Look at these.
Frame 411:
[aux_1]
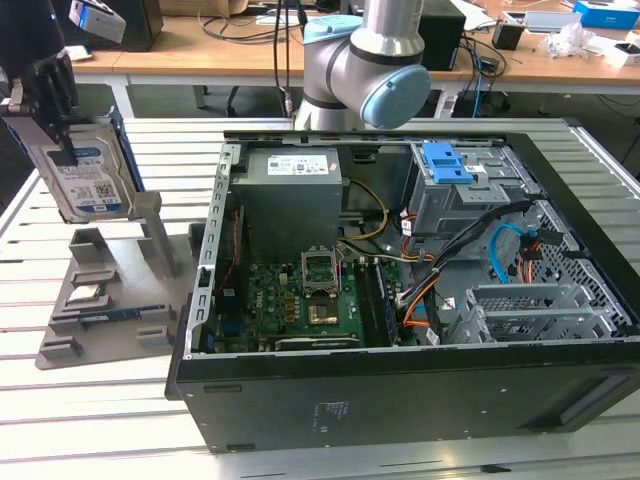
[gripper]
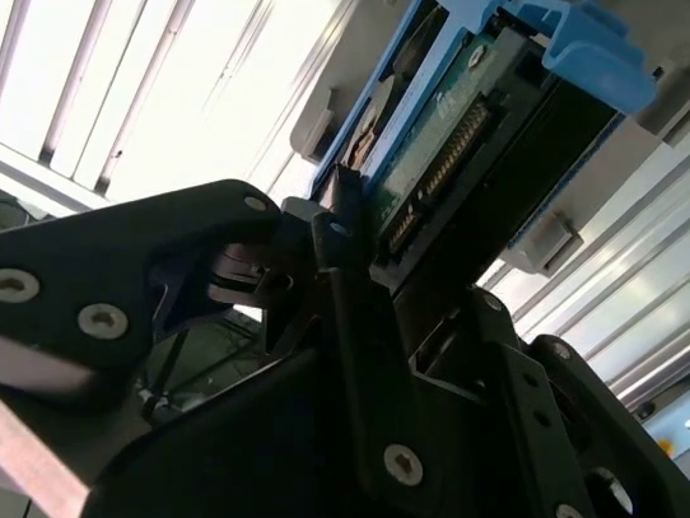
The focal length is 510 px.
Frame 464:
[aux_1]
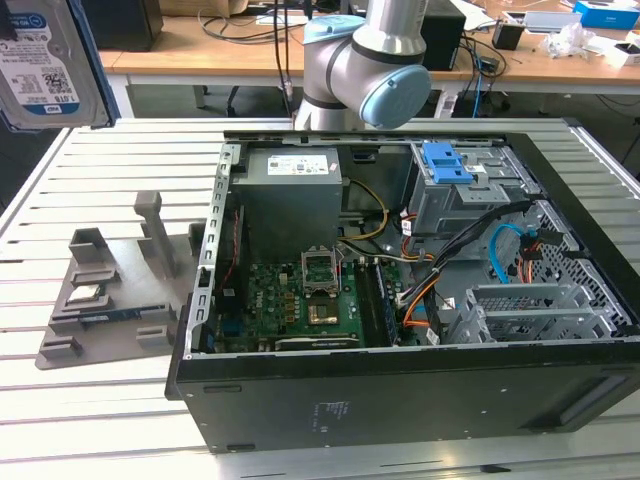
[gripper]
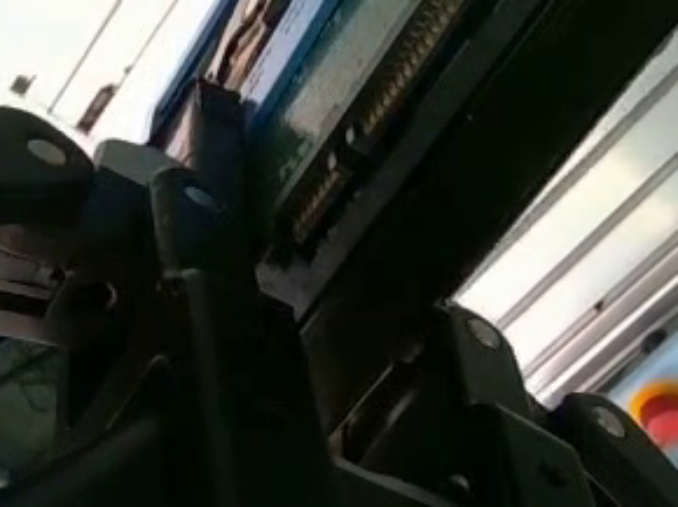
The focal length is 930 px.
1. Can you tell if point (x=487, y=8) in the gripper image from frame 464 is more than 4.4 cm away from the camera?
yes
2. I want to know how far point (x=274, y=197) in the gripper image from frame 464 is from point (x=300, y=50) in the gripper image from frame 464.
approx. 3.0 cm
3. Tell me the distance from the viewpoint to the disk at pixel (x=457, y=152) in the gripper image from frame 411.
approx. 11.2 cm
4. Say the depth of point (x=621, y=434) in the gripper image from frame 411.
approx. 9.9 cm
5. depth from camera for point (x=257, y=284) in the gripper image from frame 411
approx. 11.1 cm
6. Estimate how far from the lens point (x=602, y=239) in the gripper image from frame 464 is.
approx. 56.4 cm
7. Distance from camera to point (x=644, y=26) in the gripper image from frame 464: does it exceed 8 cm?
yes
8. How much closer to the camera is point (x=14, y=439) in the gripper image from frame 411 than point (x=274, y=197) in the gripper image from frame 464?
6.9 cm
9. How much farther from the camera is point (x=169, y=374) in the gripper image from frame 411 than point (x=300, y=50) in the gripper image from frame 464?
114.7 cm
